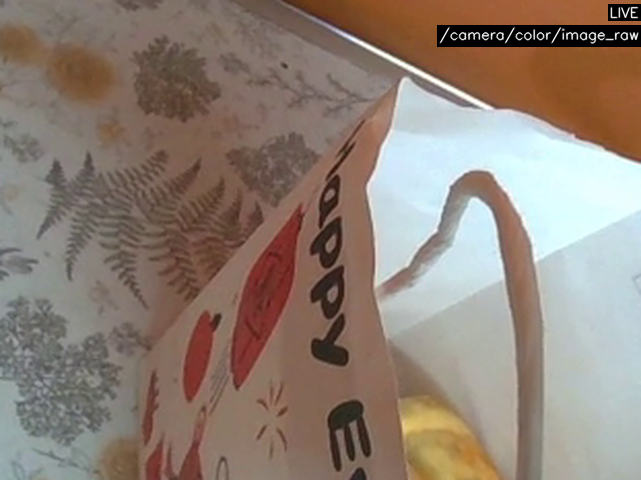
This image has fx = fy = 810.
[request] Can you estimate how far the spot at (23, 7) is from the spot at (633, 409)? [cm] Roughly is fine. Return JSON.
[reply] {"value_cm": 40}
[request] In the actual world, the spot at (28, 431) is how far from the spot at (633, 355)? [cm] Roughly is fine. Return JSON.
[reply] {"value_cm": 27}
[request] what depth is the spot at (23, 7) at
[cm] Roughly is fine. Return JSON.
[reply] {"value_cm": 47}
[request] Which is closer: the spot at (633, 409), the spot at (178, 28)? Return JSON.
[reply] {"value": "spot at (633, 409)"}
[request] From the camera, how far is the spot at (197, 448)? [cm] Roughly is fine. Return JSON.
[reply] {"value_cm": 28}
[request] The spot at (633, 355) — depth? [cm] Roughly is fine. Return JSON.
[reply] {"value_cm": 29}
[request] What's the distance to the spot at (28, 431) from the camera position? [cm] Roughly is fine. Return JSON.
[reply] {"value_cm": 38}
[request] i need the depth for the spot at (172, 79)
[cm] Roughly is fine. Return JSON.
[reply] {"value_cm": 50}
